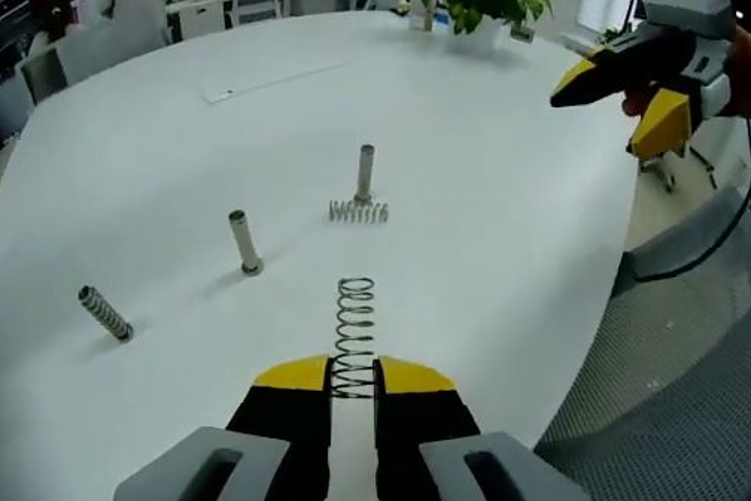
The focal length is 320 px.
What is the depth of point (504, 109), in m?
0.492
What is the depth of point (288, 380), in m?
0.083
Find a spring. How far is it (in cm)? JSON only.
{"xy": [344, 210], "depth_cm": 28.1}
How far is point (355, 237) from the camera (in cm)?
26.4
